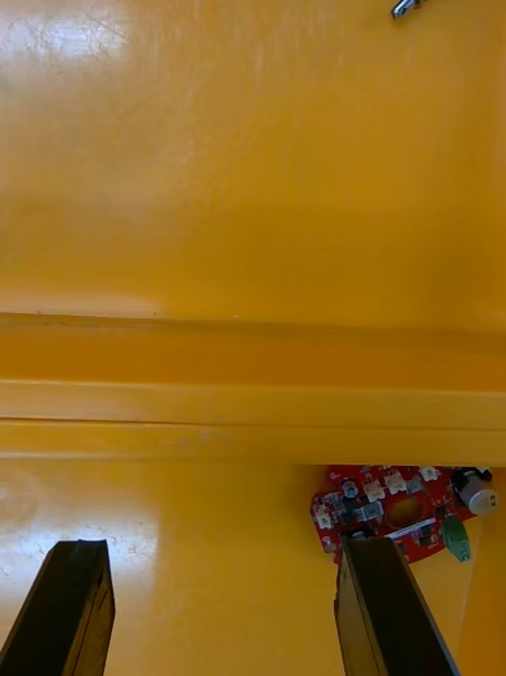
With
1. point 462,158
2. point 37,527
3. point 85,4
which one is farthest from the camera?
point 37,527

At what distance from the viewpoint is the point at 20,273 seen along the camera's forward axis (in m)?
0.221

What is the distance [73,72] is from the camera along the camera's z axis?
0.200 m

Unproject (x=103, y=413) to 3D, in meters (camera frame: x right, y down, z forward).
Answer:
(-0.052, 0.026, 0.178)

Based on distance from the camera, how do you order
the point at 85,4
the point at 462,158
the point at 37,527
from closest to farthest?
the point at 85,4
the point at 462,158
the point at 37,527

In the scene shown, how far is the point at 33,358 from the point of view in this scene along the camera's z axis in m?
0.190

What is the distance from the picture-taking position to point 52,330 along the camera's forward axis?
0.716 ft

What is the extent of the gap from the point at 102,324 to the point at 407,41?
17.9cm

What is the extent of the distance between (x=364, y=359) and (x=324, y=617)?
0.166m

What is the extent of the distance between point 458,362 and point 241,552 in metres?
0.149

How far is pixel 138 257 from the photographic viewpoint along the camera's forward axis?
0.225 meters

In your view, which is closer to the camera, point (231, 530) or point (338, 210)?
point (338, 210)

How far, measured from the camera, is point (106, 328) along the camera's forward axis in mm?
226

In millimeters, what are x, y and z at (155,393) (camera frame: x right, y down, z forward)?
(-34, 19, 177)

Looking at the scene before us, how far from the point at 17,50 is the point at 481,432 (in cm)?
23.4

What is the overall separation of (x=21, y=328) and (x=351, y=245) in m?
0.151

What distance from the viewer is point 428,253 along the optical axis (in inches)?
9.38

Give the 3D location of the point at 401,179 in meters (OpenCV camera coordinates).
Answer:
(0.066, -0.070, 0.227)

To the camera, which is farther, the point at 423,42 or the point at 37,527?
the point at 37,527

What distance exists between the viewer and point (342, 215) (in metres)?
0.229

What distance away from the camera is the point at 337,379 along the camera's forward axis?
190 mm

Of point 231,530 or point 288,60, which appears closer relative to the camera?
point 288,60

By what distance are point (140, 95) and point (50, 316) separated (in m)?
0.104
